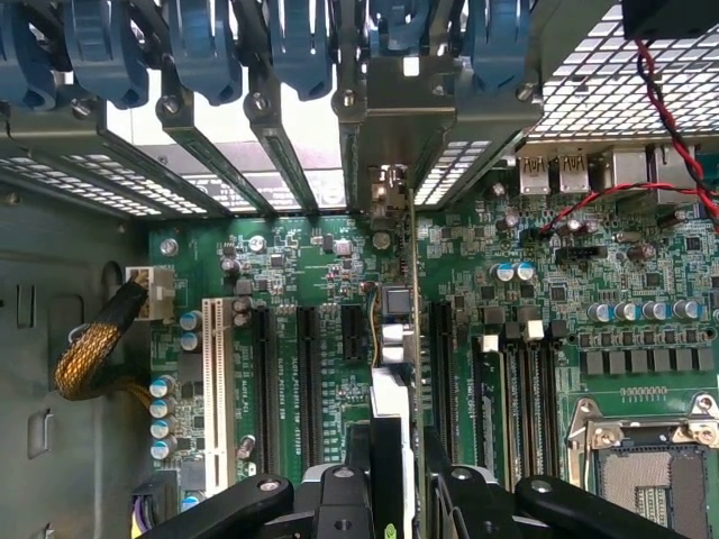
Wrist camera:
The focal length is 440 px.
is the motherboard located at [563, 303] more distant from the lens than the spot at [524, 43]
A. No
B. Yes
B
is the spot at [686, 117] more distant from the lens than the spot at [209, 416]
A. No
B. Yes
A
Need depth of the spot at [229, 349] from the camera.
A. 9.3 cm
B. 4.3 cm
C. 20.2 cm
C
What's the distance from my viewpoint to the spot at [625, 155]?
A. 28.6 cm
B. 18.3 cm
B
What is the distance between the spot at [218, 211] and the motherboard located at [563, 303], measured point to point?
A. 6.2 cm
B. 10.1 cm
C. 16.6 cm
D. 3.7 cm
C
Straight-line distance, the spot at [229, 349] to the spot at [686, 117]?
A. 32.6 cm
B. 20.5 cm
B
The spot at [218, 211] — depth?
A. 58.6 cm
B. 19.8 cm
C. 34.1 cm
D. 100.8 cm
B
I need the actual distance from the spot at [625, 155] to the spot at [209, 416], not the on-screen one.
A. 10.1 cm
B. 21.1 cm
B
